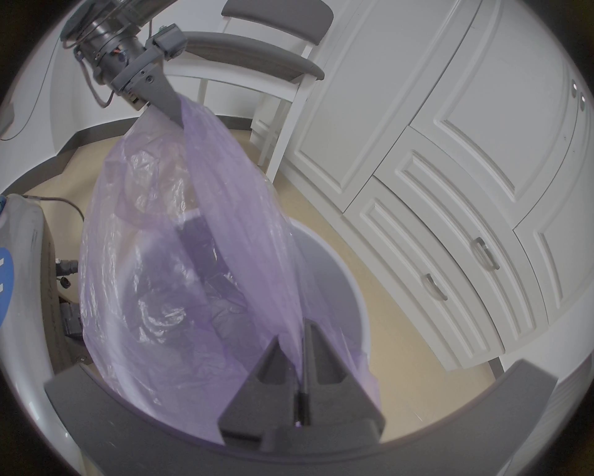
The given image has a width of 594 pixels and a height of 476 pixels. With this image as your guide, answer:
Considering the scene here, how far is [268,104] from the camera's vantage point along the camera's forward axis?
697 millimetres

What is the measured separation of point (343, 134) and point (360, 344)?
0.593 meters

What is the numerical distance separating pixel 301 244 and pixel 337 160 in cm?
46.7

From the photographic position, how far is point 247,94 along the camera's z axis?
82.5cm

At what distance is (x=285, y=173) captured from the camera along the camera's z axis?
30.28 inches

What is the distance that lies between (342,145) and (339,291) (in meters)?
0.516

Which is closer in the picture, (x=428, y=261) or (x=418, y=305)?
(x=428, y=261)

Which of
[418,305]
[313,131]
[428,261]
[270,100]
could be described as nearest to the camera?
[428,261]

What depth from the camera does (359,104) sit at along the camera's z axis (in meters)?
0.409

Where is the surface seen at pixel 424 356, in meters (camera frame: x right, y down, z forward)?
(0.465, 0.430, 0.403)

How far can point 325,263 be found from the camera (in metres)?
0.197

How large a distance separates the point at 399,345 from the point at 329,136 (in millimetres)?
764

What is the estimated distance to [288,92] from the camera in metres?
0.264

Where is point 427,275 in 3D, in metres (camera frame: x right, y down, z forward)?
(0.407, 0.114, 0.410)

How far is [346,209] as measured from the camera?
57.6 centimetres

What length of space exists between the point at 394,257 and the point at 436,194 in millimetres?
237

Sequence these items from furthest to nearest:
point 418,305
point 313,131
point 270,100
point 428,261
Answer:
point 270,100 > point 313,131 > point 418,305 > point 428,261

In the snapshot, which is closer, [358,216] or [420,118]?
[420,118]

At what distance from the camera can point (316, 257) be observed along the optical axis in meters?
0.202

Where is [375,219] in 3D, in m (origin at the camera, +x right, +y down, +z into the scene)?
(0.263, -0.064, 0.501)

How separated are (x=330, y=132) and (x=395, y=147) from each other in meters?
0.246

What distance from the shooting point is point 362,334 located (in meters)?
0.138

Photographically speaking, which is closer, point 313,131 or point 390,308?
point 390,308
